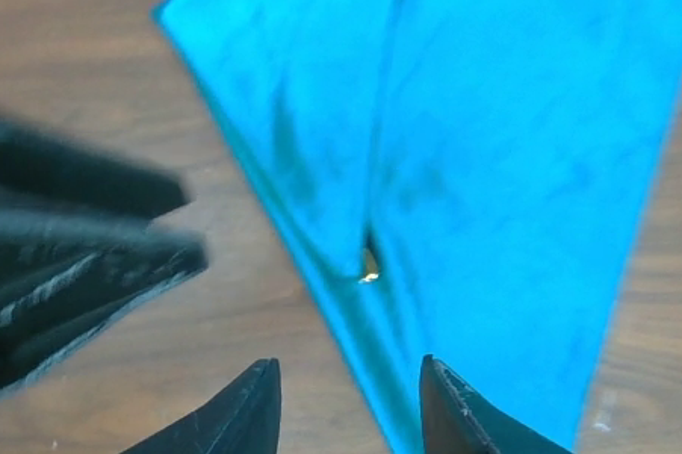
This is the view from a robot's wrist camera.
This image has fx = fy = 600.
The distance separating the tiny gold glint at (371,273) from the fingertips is 8.6 inches.
